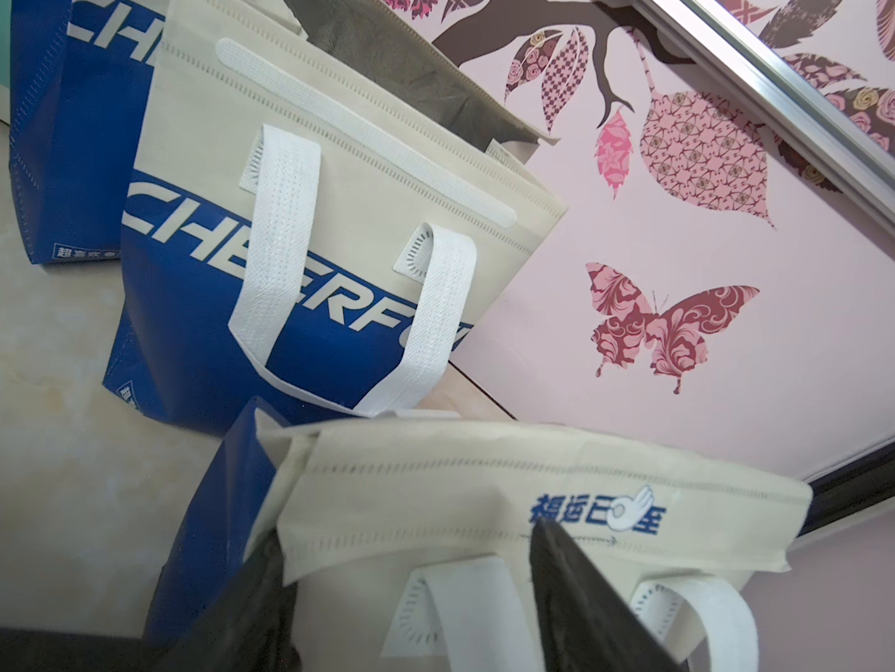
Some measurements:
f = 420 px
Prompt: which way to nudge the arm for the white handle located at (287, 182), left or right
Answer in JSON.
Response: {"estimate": "left"}

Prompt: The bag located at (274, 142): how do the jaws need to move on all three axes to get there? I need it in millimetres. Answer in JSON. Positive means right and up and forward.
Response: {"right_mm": -62, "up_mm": 64, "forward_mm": 133}

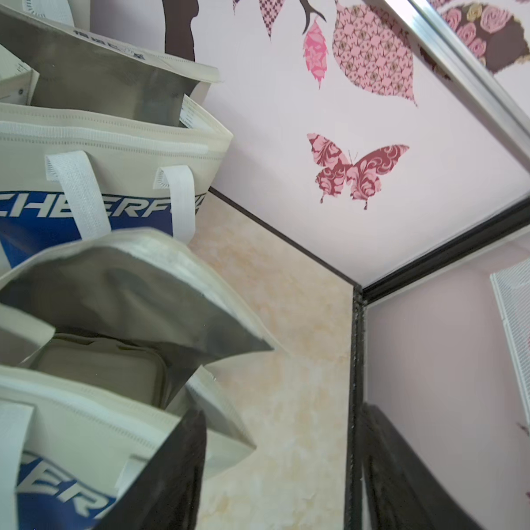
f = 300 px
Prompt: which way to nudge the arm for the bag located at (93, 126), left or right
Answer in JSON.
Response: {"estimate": "left"}

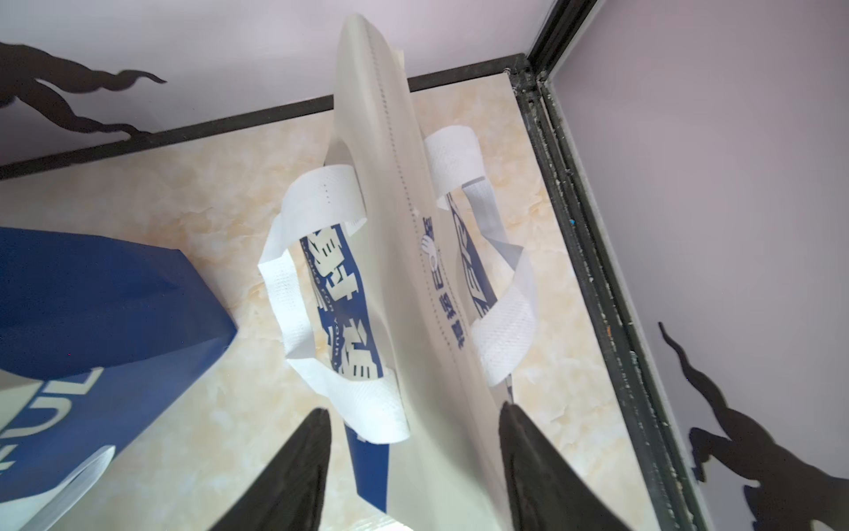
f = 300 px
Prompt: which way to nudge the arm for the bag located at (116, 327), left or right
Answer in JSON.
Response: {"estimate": "left"}

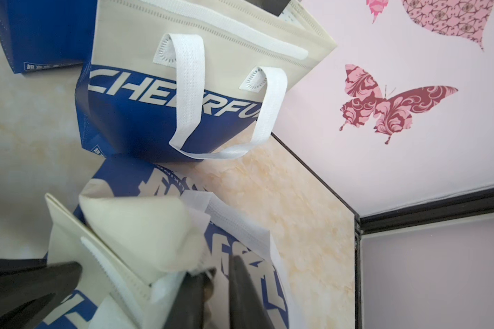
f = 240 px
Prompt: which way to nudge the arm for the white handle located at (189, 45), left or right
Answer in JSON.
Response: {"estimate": "left"}

